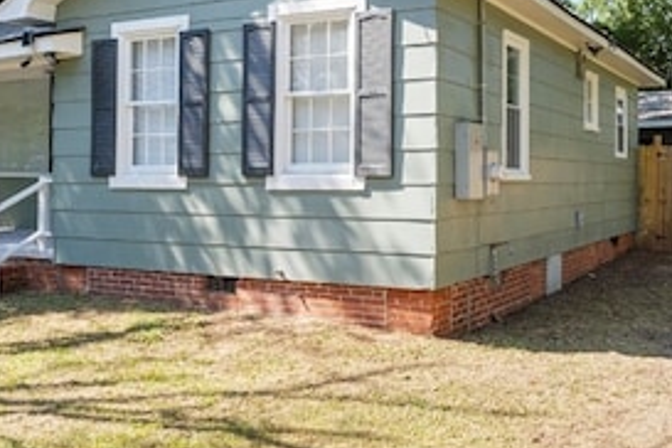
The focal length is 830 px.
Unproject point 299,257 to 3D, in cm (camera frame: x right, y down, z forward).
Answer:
(-32, 27, 717)

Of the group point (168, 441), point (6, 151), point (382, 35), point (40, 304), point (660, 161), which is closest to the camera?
point (168, 441)

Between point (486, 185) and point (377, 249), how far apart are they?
1.12m

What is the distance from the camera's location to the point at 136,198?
8.05 metres

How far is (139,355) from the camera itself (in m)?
6.18

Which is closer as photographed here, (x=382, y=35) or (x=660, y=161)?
(x=382, y=35)

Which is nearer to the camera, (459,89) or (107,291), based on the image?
(459,89)

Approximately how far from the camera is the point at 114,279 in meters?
8.33

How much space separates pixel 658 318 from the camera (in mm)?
7937

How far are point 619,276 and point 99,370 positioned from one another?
7.07 meters

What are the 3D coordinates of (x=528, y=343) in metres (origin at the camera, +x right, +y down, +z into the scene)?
(1.55, 0.95, 6.82)

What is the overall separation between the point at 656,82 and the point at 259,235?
8.92 metres

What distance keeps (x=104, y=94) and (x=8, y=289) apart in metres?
2.37

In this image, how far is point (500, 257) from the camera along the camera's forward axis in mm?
7801

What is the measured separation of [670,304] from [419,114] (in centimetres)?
392

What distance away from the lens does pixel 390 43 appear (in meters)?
6.54

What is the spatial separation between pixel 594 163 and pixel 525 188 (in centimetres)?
309

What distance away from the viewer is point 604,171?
11.6m

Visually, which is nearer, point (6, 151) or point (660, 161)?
point (6, 151)

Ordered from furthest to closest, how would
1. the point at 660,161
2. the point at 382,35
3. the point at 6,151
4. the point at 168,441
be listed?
the point at 660,161
the point at 6,151
the point at 382,35
the point at 168,441

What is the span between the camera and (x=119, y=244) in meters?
8.22

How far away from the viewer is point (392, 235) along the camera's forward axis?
669cm

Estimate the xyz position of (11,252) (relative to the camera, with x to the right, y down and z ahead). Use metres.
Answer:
(-3.42, 0.29, 8.78)
